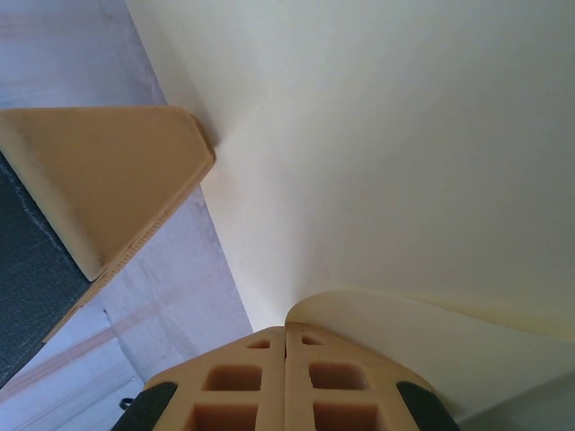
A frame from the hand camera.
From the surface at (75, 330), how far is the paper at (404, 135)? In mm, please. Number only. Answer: 730
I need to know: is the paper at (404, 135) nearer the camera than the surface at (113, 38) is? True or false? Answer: true
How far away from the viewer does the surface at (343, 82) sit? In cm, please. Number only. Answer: 5.5
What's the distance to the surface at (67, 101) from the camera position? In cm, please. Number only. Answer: 20.0
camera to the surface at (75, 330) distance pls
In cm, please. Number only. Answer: 62.5
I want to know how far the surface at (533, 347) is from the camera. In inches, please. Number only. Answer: 1.9
